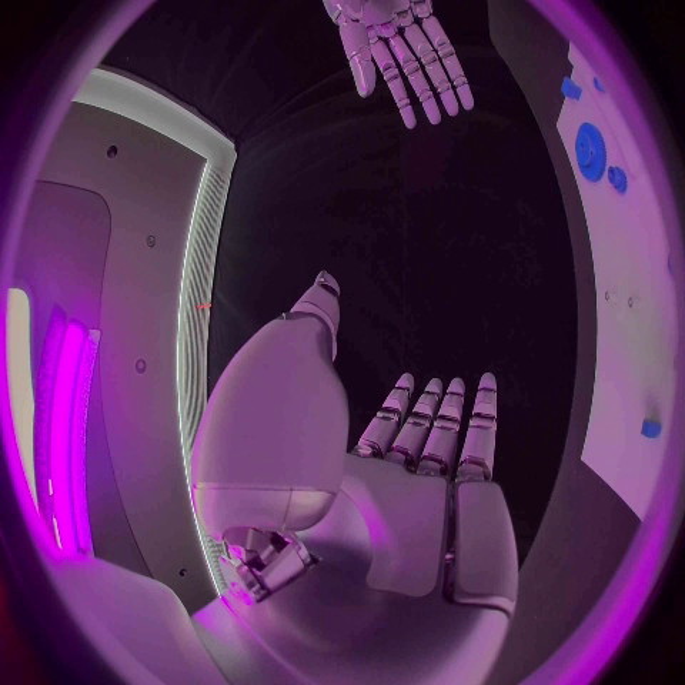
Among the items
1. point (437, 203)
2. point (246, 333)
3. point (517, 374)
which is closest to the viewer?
point (517, 374)

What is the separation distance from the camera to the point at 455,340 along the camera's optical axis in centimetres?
45.9

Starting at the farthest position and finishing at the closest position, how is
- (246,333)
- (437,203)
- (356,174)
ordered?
(246,333)
(356,174)
(437,203)

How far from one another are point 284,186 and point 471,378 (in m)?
0.94

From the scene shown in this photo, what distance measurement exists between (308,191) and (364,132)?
0.30 m

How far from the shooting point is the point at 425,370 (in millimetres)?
492

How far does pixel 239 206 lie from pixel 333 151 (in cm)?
62.7

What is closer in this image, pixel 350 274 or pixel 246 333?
pixel 350 274

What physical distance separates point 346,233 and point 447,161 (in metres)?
0.38

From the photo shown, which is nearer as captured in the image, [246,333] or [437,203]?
[437,203]

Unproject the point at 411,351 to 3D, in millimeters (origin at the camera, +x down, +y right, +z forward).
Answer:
(15, 175, 511)

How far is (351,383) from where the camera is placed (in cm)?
58.6

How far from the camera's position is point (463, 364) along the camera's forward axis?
0.45 m

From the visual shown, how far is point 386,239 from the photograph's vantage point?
547mm

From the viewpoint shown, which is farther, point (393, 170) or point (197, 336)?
point (197, 336)

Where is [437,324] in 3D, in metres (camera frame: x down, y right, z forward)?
(-0.043, 0.238, 0.481)

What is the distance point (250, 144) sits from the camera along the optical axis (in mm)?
941

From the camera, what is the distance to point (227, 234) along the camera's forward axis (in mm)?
951

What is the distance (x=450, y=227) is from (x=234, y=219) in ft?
3.57

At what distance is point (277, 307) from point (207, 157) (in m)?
1.11

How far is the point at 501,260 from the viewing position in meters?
0.40

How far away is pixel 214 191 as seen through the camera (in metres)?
0.94

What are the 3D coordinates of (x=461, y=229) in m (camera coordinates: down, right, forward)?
(-0.256, 0.316, 0.449)
